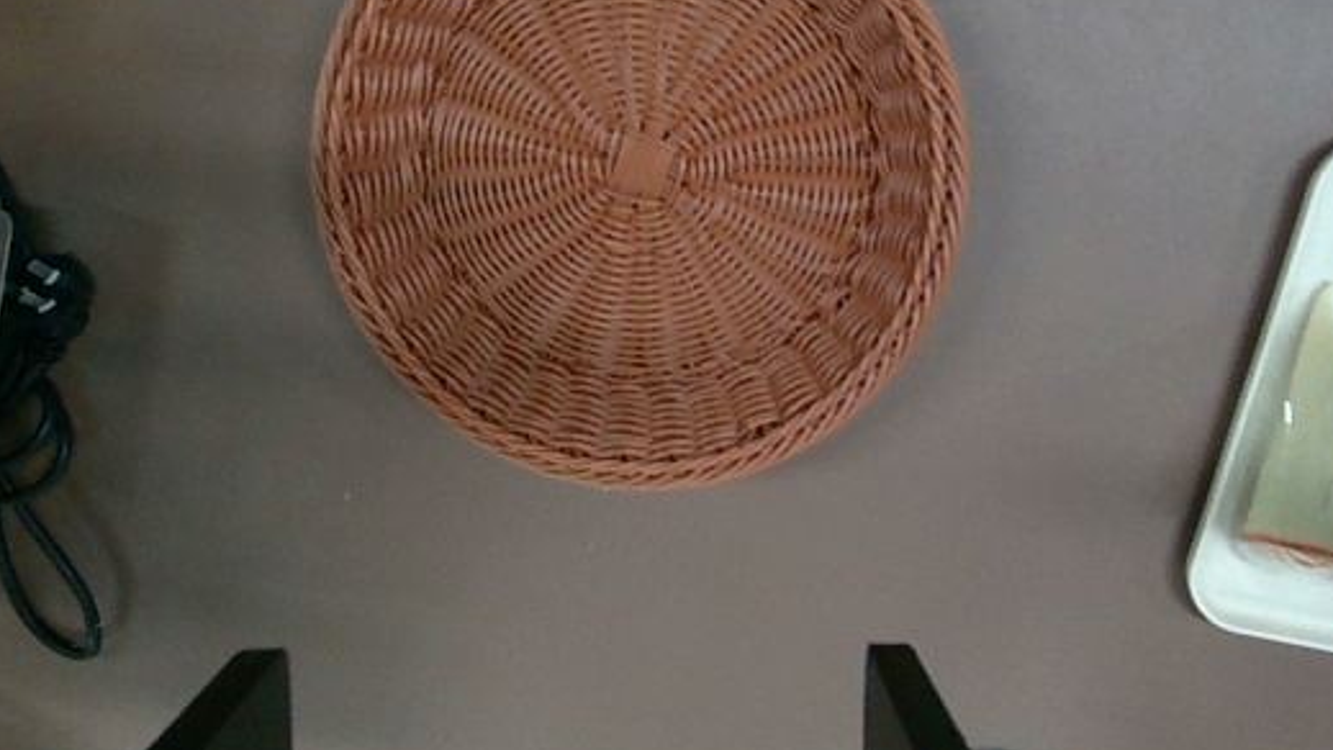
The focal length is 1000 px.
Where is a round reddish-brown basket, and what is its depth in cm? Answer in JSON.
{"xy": [643, 124], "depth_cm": 47.5}
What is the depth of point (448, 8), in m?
0.46
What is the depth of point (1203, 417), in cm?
51.0
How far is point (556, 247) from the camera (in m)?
0.49
